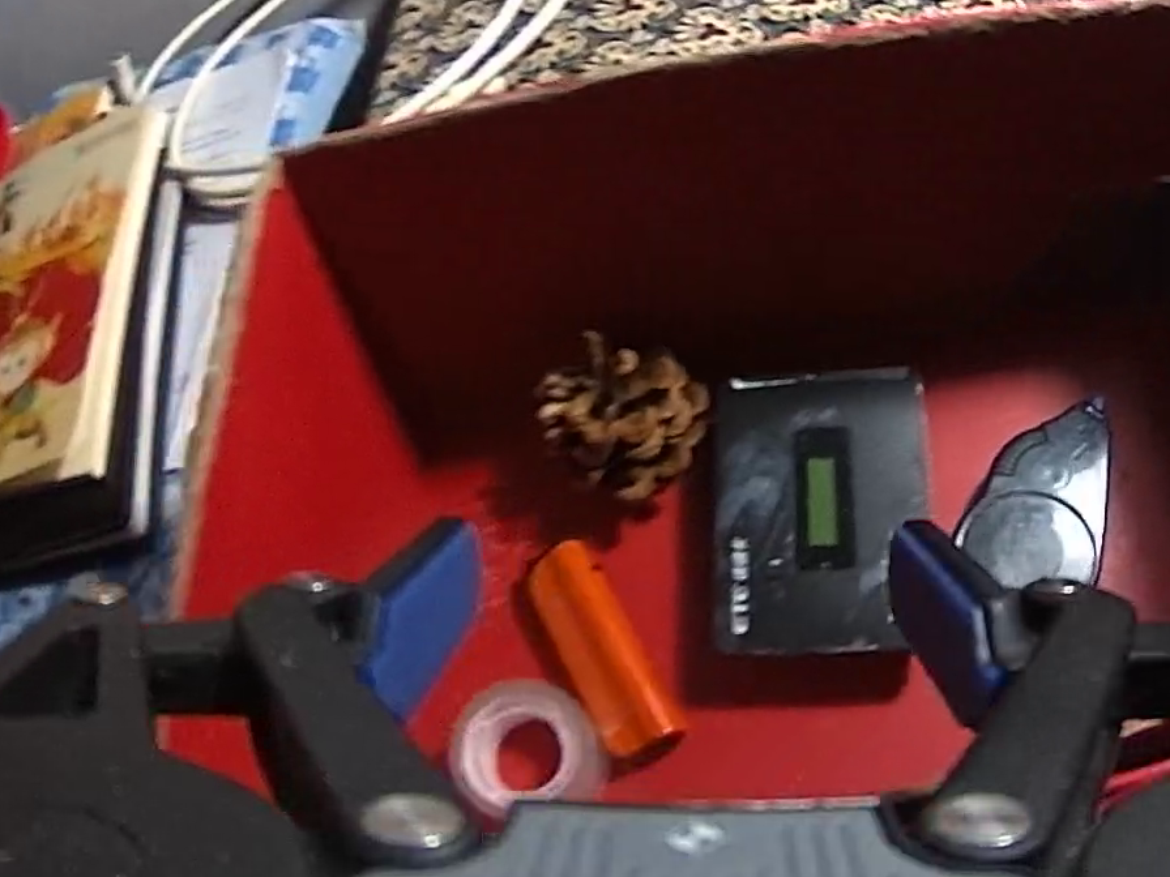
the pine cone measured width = 47 mm.
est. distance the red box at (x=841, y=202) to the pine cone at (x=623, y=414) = 90 mm.
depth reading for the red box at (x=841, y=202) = 282 mm.
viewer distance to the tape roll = 259 mm.
